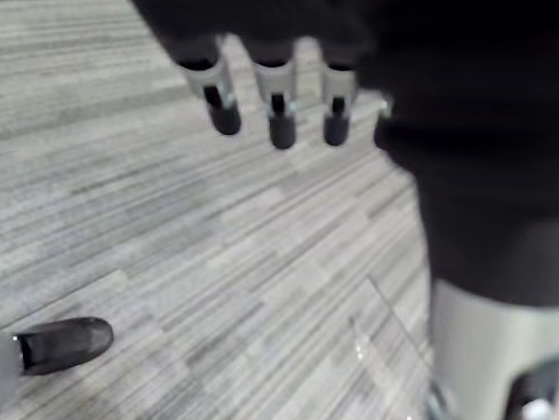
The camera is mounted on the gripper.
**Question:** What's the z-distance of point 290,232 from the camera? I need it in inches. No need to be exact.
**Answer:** 31

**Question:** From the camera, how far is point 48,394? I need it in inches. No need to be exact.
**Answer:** 20

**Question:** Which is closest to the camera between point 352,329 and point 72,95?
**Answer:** point 72,95

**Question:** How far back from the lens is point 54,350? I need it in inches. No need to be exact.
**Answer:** 19

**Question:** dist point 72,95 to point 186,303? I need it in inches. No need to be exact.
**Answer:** 17

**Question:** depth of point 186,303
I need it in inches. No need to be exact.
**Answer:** 25

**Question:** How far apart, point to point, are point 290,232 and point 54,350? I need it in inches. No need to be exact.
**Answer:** 18

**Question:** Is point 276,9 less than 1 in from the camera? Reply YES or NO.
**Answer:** NO

